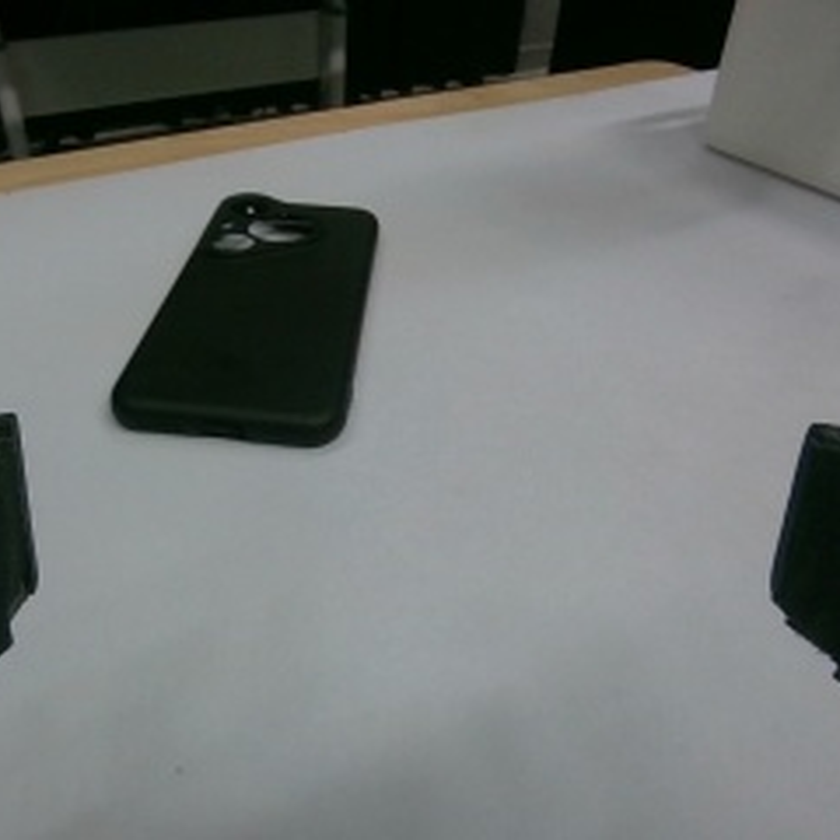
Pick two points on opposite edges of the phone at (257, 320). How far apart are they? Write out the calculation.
Actual size ≈ 7.6 cm
Opposite edges: (161, 306), (358, 335)
Apparent size = √((358 − 161)² + (335 − 306)²) = 199 px
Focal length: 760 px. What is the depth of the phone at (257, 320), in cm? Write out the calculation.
Depth = focal length × actual size / apparent size = 760 × 7.6 / 199 = 29.0 cm
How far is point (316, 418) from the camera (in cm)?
24.1
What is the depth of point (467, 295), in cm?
32.1
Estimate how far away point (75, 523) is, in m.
0.216
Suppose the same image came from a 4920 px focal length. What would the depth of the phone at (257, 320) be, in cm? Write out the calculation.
Depth = focal length × actual size / apparent size = 4920 × 7.6 / 199 = 187.9 cm
